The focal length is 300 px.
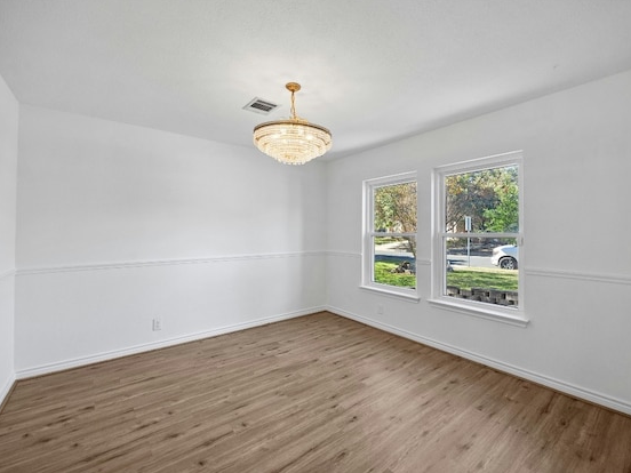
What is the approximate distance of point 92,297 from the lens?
3155 millimetres

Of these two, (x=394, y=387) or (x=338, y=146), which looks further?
(x=338, y=146)

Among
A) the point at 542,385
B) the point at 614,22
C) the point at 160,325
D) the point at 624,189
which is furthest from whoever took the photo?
the point at 160,325

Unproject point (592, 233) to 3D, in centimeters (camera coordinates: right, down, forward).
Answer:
(218, -2, 228)

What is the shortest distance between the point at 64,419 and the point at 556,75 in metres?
4.37

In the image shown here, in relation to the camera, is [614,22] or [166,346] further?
[166,346]

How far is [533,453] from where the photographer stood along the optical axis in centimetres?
178

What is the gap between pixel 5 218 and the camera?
99.6 inches

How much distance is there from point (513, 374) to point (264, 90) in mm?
3332

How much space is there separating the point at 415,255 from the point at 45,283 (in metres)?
3.92

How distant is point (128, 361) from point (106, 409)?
92 cm

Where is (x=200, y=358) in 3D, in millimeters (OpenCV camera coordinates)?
(-1208, 1290, 3236)

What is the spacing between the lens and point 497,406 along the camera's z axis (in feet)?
7.38

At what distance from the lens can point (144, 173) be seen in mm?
3443

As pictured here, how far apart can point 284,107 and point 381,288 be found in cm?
267

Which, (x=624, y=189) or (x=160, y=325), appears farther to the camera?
(x=160, y=325)

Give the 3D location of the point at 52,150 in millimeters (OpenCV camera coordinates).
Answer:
(-2490, -818, 2951)

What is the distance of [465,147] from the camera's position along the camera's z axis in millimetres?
3087

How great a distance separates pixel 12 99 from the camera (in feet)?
8.60

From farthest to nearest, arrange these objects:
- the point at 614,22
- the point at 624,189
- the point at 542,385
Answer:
1. the point at 542,385
2. the point at 624,189
3. the point at 614,22

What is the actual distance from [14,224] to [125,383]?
171cm

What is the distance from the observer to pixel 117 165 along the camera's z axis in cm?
328

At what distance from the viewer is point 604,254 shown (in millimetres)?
2224
